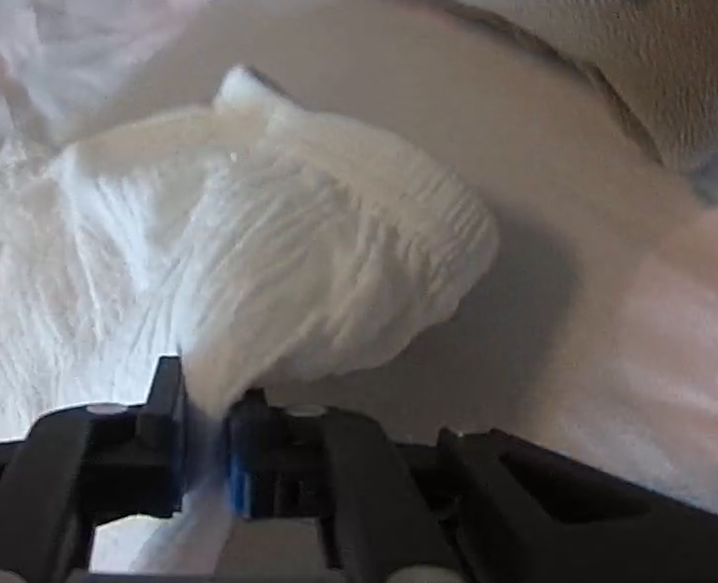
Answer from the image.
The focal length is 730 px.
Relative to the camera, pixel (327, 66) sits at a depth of 31.8 centimetres.
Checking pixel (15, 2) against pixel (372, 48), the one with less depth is pixel (372, 48).
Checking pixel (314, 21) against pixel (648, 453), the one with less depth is pixel (648, 453).
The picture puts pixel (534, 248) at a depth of 23.2 centimetres.
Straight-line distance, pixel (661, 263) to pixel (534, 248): 4.2 centimetres.
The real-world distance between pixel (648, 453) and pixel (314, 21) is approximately 24.5 centimetres.
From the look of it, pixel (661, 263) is 20.7 centimetres from the camera.
